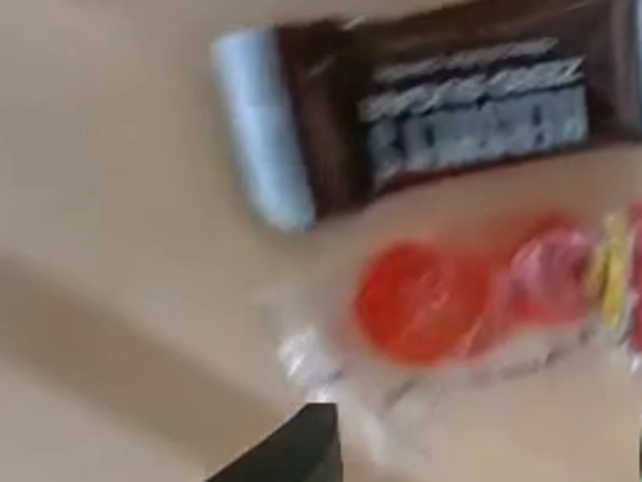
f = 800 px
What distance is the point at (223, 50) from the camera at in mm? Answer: That's 136 mm.
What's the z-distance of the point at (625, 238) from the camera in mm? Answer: The point at (625, 238) sits about 141 mm away.
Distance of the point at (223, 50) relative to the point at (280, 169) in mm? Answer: My estimate is 21 mm.
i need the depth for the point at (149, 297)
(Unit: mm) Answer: Estimated at 152 mm.
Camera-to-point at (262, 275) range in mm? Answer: Its depth is about 149 mm.
